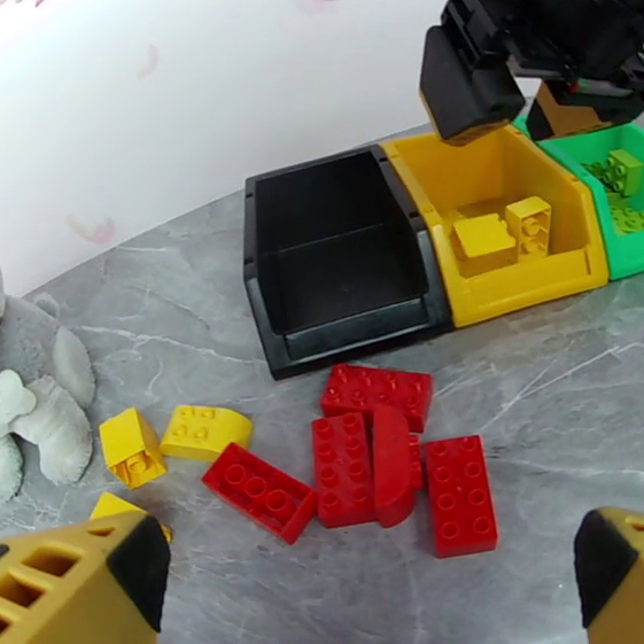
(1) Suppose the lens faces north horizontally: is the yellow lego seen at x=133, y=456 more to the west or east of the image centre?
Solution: west
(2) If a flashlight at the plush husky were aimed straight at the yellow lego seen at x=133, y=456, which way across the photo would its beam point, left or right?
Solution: right
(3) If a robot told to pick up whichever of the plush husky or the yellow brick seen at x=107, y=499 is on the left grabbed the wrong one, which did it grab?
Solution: the yellow brick
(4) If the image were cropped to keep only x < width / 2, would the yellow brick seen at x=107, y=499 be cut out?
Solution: no
